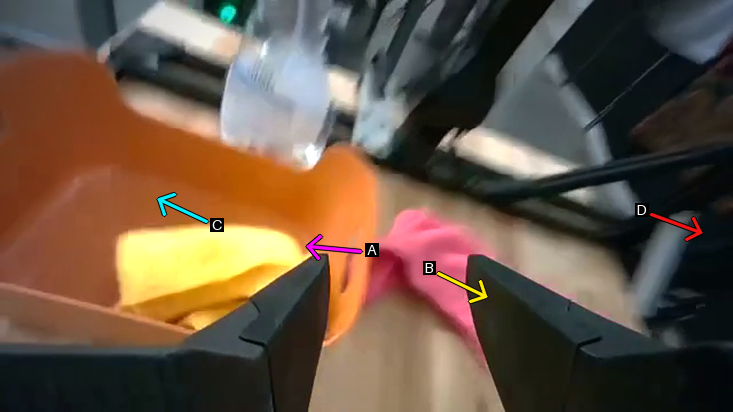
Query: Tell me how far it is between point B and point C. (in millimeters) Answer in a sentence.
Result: Point B and point C sit about 343 millimetres from each other.
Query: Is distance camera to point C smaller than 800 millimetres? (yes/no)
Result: Yes.
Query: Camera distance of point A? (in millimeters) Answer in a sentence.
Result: The distance from the camera to point A is 377 millimetres.
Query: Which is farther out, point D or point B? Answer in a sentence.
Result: Between point D and point B, the object deeper in the scene is point D.
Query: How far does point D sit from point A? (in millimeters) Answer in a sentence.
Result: From point A to point D it is 549 millimetres.
